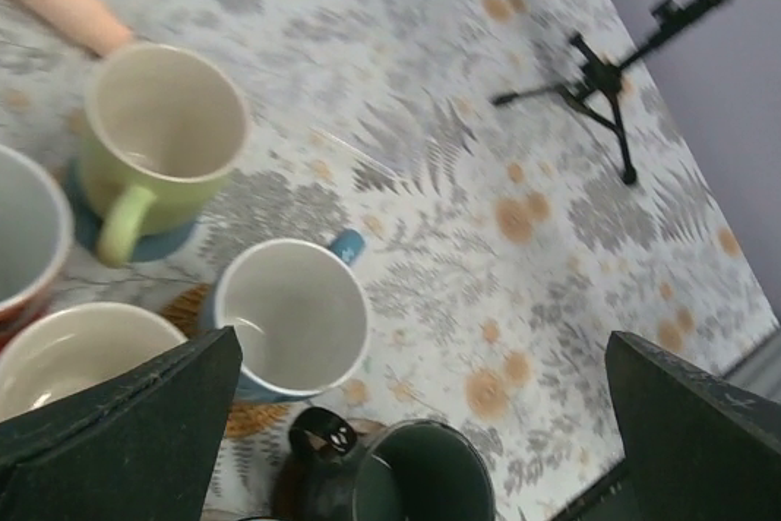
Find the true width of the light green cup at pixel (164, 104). 7.5 centimetres
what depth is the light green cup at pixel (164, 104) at 36.6 centimetres
